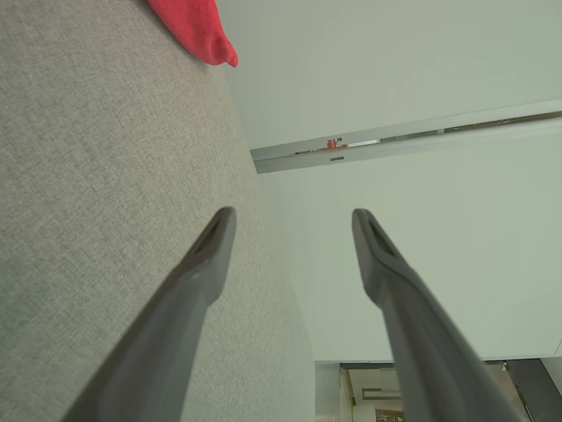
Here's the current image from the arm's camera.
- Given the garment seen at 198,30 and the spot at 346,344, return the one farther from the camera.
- Of the garment seen at 198,30 and the spot at 346,344, the one with the larger depth is the spot at 346,344.
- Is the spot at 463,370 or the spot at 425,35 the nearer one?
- The nearer to the camera, of the spot at 463,370 and the spot at 425,35, is the spot at 463,370.
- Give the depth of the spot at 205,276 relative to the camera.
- The image puts the spot at 205,276 at a depth of 0.081 m.
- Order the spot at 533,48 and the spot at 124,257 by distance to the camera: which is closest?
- Weighing the spot at 533,48 against the spot at 124,257 for camera distance, the nearer is the spot at 124,257.
